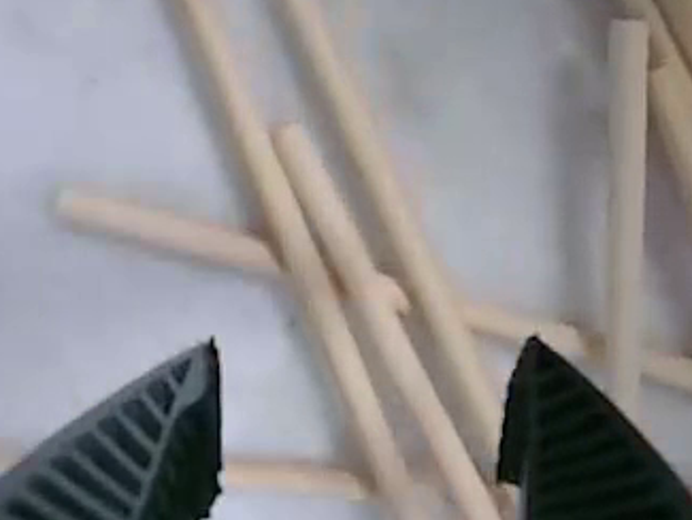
Which is closer: the spot at <671, 495>, the spot at <371, 342>?
[1] the spot at <371, 342>
[2] the spot at <671, 495>
=> 2
the spot at <505, 11> further from lens than the spot at <556, 359>
[1] Yes
[2] No
=> 1
Report the depth value at the spot at <588, 22>.
[1] 253mm
[2] 147mm
=> 2
I'd like to know the distance between the spot at <277, 103> and the spot at <671, 96>.
[1] 89mm
[2] 39mm
[3] 134mm
[4] 59mm
=> 4
